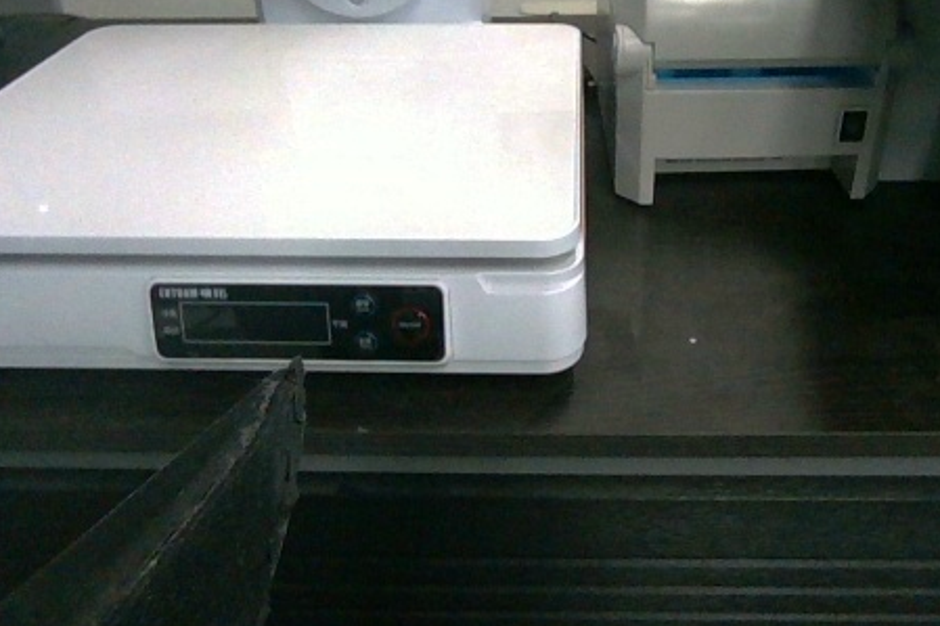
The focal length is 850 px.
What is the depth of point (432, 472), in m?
0.39
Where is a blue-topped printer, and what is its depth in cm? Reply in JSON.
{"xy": [748, 9], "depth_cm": 49.0}
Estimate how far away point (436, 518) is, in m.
0.40
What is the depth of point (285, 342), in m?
0.38
